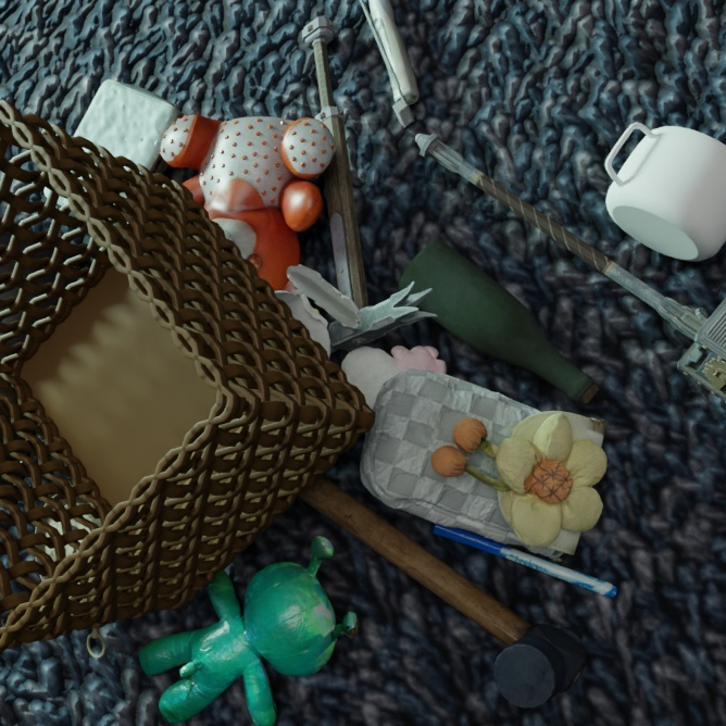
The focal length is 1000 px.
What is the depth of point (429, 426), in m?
0.672
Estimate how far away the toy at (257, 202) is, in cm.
83.8
